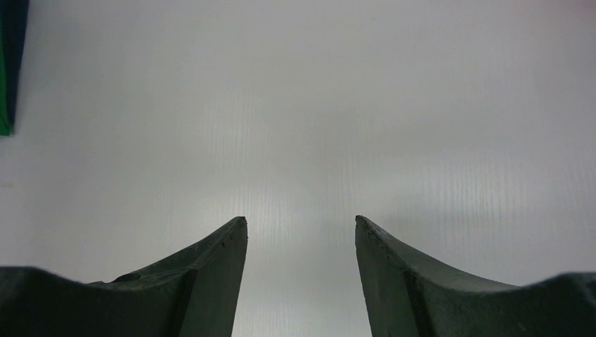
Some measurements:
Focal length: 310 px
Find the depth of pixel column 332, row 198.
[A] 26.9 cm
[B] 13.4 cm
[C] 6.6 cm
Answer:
[A] 26.9 cm
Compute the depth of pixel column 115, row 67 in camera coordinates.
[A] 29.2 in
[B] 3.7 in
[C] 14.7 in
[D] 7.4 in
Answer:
[C] 14.7 in
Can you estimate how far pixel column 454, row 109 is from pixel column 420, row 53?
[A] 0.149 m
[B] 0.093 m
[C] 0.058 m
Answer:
[C] 0.058 m
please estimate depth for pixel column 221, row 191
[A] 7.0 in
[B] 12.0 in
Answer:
[B] 12.0 in
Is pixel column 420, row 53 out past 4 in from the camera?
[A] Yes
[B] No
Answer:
[A] Yes
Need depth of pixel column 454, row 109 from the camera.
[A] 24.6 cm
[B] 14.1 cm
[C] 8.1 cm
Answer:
[A] 24.6 cm
